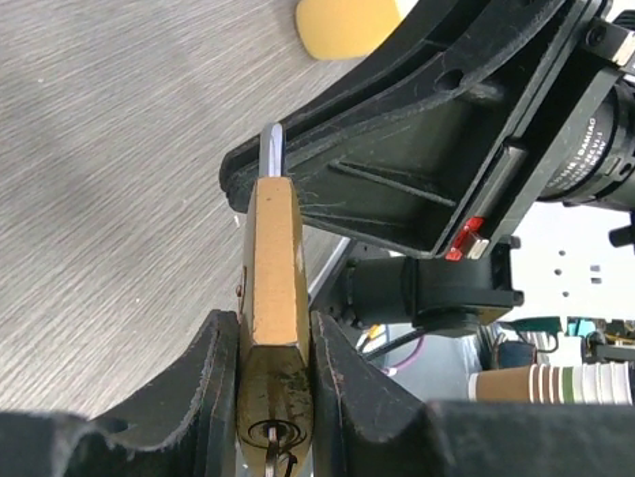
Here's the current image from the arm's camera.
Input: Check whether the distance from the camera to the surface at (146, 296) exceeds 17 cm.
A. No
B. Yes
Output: B
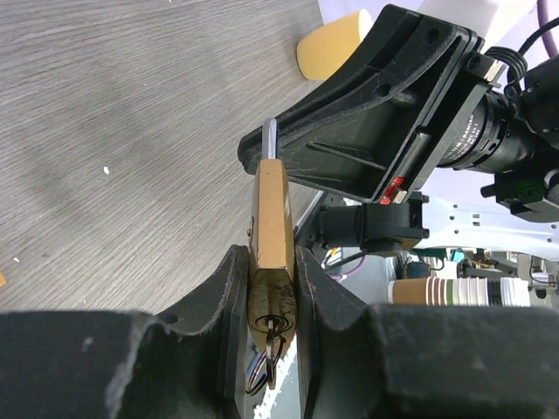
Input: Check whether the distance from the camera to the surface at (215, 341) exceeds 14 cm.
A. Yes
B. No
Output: B
